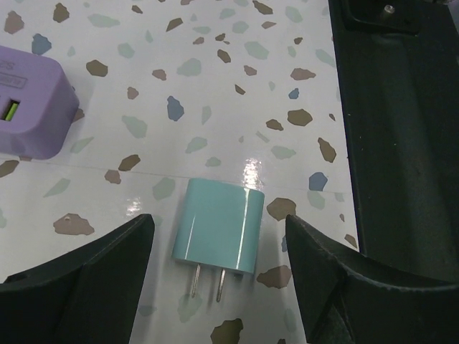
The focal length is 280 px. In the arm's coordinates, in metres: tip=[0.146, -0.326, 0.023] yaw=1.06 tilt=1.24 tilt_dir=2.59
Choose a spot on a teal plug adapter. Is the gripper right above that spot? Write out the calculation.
Teal plug adapter: pixel (219, 227)
Spot straight below the gripper: (218, 220)
Offset right in the picture ≈ 0.000 m
Offset up in the picture ≈ -0.006 m
Picture right, in the arm's axes = (cos(yaw), sin(yaw)) = (cos(1.06), sin(1.06)) = (0.489, 0.872)
Picture up, in the arm's axes = (-sin(yaw), cos(yaw)) = (-0.872, 0.489)
Move = offset right × picture right + offset up × picture up = 0.000 × (0.489, 0.872) + (-0.006) × (-0.872, 0.489) = (0.005, -0.003) m
Goal = tip + move = (0.146, -0.326) + (0.005, -0.003) = (0.151, -0.329) m
Distance to move = √(0.005² + (-0.003)²) = 0.006 m
Lined up (within 0.02 m)? 0.006 < 0.02, so yes
